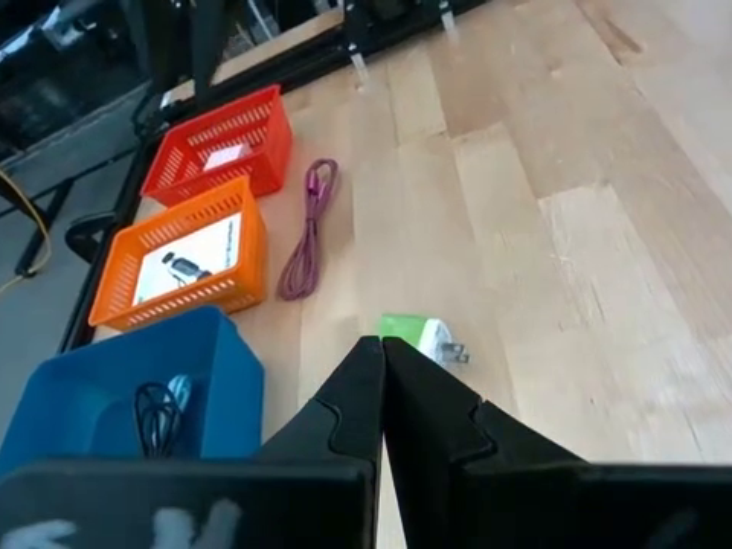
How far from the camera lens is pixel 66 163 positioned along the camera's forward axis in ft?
10.294

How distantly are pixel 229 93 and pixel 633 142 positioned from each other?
0.501 m

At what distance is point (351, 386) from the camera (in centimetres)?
8.0

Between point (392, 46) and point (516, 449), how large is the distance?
1.926 feet

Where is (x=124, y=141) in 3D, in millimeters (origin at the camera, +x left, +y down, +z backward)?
(1510, -834, -2958)

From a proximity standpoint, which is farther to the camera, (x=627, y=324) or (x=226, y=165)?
(x=226, y=165)

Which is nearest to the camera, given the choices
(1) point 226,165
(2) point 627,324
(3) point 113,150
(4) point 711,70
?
(2) point 627,324

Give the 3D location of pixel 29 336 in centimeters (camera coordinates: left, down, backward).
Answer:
(154.4, 28.3, -212.4)

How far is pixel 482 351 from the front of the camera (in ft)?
1.020

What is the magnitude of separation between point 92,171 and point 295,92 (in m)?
2.830

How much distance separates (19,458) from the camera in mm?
336

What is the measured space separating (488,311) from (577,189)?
0.364ft

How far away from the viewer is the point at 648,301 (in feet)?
0.954

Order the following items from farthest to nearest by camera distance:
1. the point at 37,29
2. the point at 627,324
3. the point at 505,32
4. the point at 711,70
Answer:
1. the point at 37,29
2. the point at 505,32
3. the point at 711,70
4. the point at 627,324

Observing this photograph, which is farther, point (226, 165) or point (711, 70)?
point (226, 165)

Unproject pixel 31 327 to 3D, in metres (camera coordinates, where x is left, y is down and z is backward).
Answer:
(1.563, 0.245, -2.161)

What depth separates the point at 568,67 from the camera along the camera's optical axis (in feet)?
1.431

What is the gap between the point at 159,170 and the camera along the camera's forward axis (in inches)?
20.67

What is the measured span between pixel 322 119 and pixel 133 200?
0.845 feet

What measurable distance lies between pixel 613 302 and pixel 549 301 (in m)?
0.035

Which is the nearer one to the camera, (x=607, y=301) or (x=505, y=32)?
(x=607, y=301)

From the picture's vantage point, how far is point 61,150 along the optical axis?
3.343 meters

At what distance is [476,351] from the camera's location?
313mm
